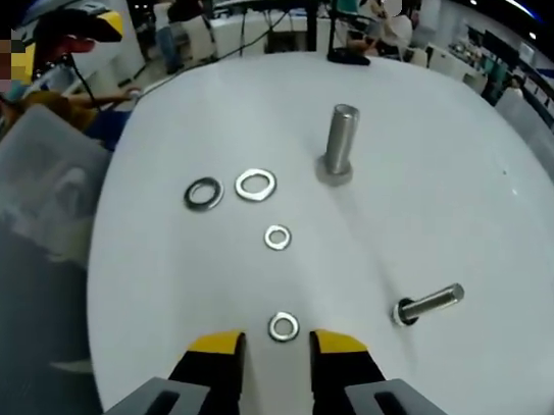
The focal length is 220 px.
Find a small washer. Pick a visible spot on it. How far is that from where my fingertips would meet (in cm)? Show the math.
Where the fingertips would meet: at (275, 334), depth ≈ 12.5 cm
Small washer: at (283, 315), depth ≈ 12.3 cm
Forward = object depth - fingertip depth = 12.3 - 12.5 = -0.2 cm
Right of the fingertips ≈ 0.4 cm
Down from the fingertips ≈ -1.4 cm
Straight-line distance = √(forward² + right² + down²) = √((-0.2)² + 0.4² + (-1.4)²) = 1.5 cm
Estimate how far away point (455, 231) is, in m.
0.14
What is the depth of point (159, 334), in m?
0.12
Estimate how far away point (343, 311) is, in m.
0.12
